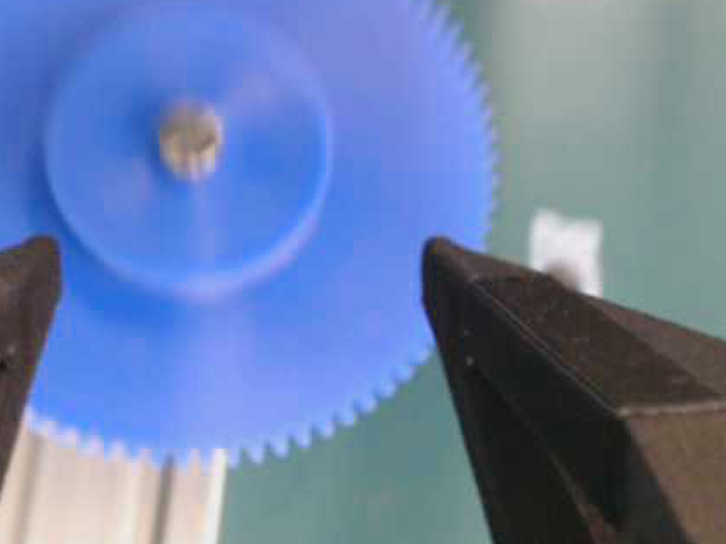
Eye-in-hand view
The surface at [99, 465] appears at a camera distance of 0.246 m.
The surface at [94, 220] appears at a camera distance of 0.207 m.
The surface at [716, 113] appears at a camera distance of 0.294 m.
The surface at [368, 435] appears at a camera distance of 0.270 m.
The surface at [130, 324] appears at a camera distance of 0.212 m.
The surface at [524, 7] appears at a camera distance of 0.294 m.
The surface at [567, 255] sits 0.284 m from the camera.
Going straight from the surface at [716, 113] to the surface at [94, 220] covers 0.171 m.
